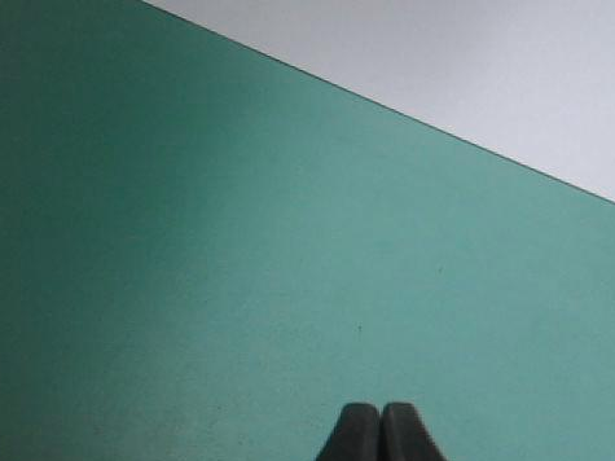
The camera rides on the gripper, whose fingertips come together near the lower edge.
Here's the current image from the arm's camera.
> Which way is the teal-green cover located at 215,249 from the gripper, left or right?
For alignment with the teal-green cover located at 215,249, the direction of travel is left.
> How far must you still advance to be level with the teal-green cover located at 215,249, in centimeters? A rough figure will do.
Looking down the gripper's axis, the fingertips are behind the teal-green cover located at 215,249 by 37 cm.
